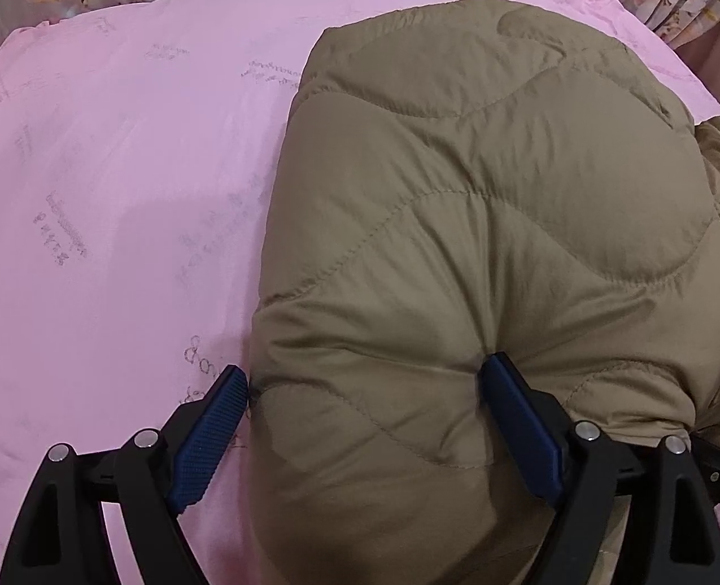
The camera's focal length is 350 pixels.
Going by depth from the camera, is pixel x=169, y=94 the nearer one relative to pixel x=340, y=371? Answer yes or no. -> No
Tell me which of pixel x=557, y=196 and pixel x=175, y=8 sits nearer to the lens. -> pixel x=557, y=196
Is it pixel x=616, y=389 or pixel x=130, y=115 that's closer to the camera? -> pixel x=616, y=389
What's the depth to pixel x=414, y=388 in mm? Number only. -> 100
